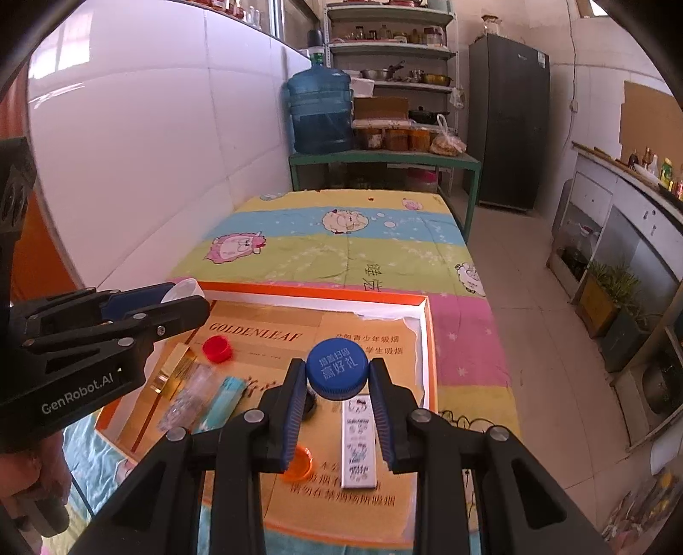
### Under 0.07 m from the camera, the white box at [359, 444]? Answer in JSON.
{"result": false}

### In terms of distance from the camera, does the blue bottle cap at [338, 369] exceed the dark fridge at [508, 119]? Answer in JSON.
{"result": false}

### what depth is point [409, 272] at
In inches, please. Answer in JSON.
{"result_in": 13.8}

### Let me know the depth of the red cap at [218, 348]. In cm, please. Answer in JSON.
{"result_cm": 24.8}

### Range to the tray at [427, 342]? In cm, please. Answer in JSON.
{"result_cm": 23.1}

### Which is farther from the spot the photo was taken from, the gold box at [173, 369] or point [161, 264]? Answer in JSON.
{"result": "point [161, 264]"}

